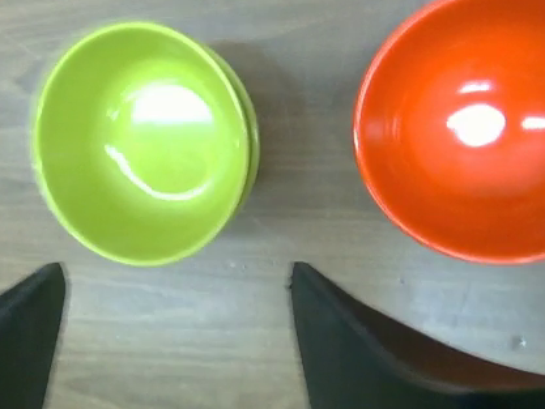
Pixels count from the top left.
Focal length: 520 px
Which image half, right or left, should the arm drop a lid in so it is on the other side from the green bowl located at (141, 140)?
right
Is it false that the green bowl located at (141, 140) sits right of the photo's centre?
yes
